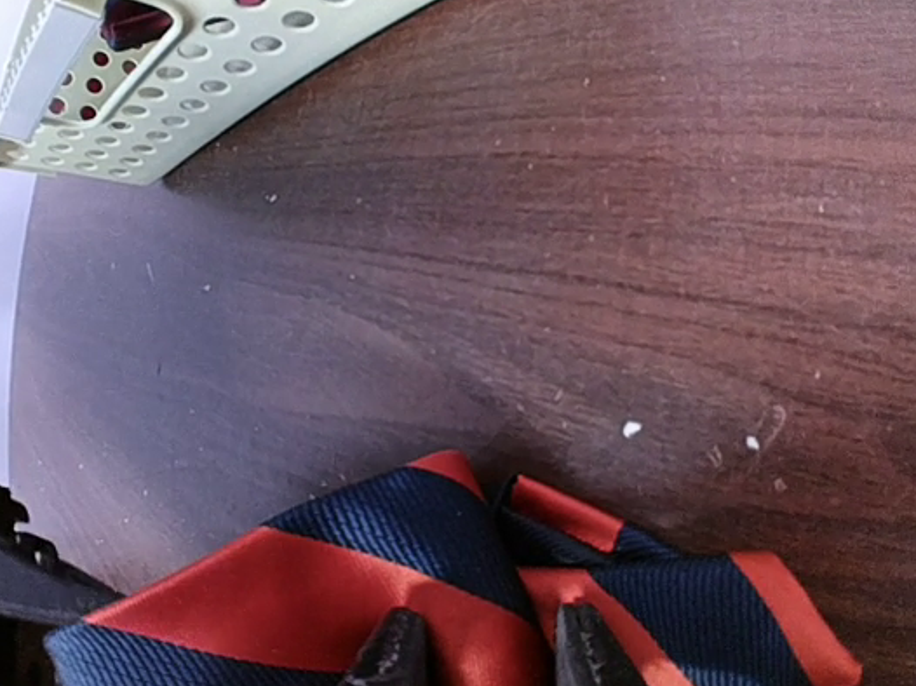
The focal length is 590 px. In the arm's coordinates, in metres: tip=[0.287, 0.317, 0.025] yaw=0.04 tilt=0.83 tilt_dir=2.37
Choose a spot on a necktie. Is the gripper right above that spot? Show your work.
Necktie: at (235, 648)
Where the gripper would land: (491, 632)
Gap right in the image ≈ -0.022 m
Gap up in the image ≈ 0.001 m
Image right, in the arm's axes = (cos(yaw), sin(yaw)) = (cos(0.04), sin(0.04)) = (0.999, 0.040)
Image up, in the arm's axes = (-sin(yaw), cos(yaw)) = (-0.040, 0.999)
Move = gap right * image right + gap up * image up = -0.022 * (0.999, 0.040) + 0.001 * (-0.040, 0.999) = (-0.022, 0.000) m
Goal = tip + move = (0.287, 0.317) + (-0.022, 0.000) = (0.265, 0.317) m
Length of the move = sqrt((-0.022)^2 + 0.000^2) = 0.022 m
Lined up (within 0.02 m)? 0.022 >= 0.02, so no
